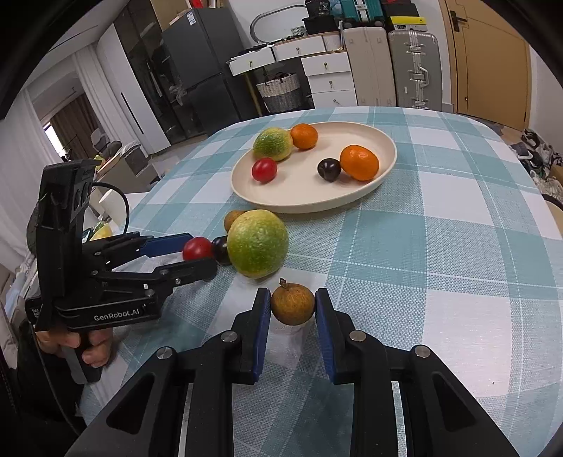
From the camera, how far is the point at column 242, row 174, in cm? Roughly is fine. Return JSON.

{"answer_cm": 29}

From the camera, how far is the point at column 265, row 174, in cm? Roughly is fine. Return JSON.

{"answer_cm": 27}

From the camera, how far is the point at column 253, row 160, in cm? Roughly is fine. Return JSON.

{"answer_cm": 31}

